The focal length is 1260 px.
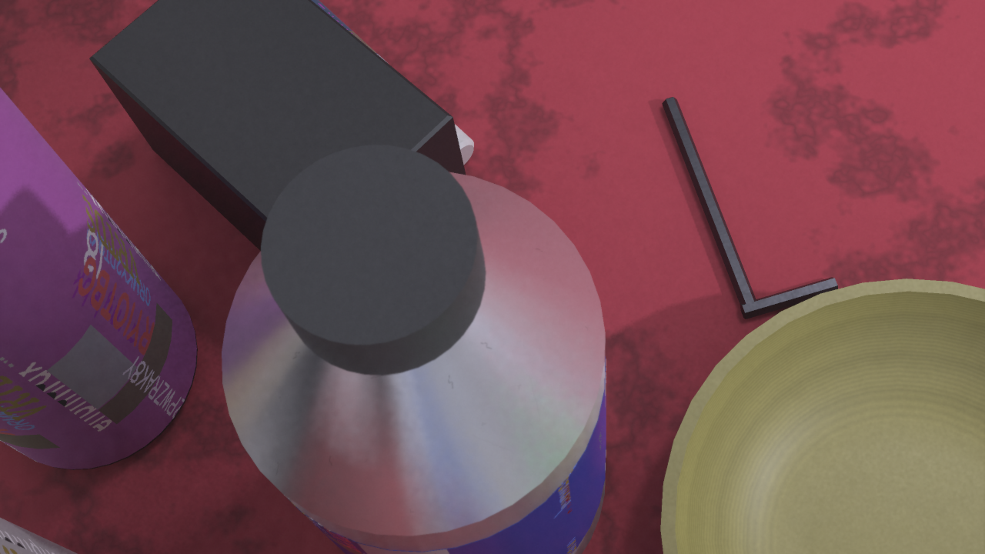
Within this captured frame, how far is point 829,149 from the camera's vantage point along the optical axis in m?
0.322

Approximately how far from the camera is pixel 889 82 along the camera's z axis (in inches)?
12.93

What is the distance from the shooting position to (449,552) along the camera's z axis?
213mm

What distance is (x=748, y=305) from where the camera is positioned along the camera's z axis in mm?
304

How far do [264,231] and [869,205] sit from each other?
7.44 inches

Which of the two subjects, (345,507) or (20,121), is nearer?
(345,507)

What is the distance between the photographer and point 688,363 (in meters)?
0.304

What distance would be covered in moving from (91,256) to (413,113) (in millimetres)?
78

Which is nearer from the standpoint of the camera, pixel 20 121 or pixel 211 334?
pixel 20 121

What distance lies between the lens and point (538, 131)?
0.331 m

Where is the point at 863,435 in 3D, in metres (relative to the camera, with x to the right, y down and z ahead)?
(0.085, 0.036, 0.290)

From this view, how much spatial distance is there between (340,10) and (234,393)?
0.564 feet

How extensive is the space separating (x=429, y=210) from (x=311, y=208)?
17 millimetres

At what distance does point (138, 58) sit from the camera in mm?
294

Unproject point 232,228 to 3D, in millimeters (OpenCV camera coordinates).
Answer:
(-68, -13, 328)

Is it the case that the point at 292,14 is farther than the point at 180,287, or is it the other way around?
the point at 180,287

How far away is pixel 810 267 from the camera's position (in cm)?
31.1
